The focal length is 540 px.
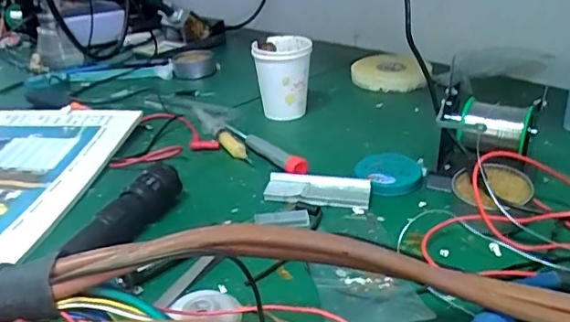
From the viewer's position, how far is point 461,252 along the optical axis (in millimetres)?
424

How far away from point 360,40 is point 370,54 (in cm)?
17.0

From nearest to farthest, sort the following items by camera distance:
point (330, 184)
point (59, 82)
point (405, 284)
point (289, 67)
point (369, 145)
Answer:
point (405, 284) < point (330, 184) < point (369, 145) < point (289, 67) < point (59, 82)

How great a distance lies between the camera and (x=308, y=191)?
19.62 inches

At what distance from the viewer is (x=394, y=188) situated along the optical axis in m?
0.510

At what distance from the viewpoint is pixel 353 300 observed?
37.7 cm

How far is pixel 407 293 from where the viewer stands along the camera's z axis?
14.99 inches

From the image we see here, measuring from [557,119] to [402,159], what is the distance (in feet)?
0.707

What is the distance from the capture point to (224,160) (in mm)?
588

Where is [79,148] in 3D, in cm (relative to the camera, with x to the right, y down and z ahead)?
(-22.8, -1.4, 59.8)

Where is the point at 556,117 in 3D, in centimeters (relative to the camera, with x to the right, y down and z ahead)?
(31.4, -5.0, 62.0)

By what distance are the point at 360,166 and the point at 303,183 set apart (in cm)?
6.2

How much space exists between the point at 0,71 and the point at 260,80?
0.699 m

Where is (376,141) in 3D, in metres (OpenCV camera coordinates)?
(0.102, -0.022, 0.598)

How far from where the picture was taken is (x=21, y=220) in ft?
1.584

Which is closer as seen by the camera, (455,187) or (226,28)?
(455,187)

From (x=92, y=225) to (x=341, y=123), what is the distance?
12.82 inches

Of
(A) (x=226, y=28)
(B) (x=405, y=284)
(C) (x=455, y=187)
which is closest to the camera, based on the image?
(B) (x=405, y=284)

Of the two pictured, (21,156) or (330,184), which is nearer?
(330,184)

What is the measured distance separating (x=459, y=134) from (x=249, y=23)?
0.743m

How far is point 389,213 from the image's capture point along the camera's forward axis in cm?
47.8

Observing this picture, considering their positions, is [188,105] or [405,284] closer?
[405,284]

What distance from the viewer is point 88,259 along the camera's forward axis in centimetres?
27.9
